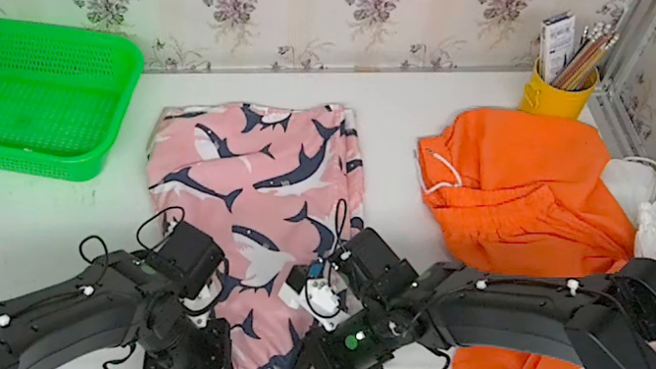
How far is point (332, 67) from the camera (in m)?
1.266
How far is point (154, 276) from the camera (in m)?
0.678
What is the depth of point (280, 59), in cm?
126.0
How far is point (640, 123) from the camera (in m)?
1.213
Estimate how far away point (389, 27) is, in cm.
121.5
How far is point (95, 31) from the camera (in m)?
1.207
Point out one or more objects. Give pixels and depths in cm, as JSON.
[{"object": "pencils in cup", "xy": [570, 57], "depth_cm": 109.0}, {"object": "yellow pen cup", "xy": [538, 95], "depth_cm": 108.3}, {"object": "green plastic basket", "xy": [27, 98], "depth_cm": 118.7}]
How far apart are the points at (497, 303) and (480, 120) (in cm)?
57.5
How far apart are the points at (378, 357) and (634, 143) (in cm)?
69.0
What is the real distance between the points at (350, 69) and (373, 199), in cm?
29.0
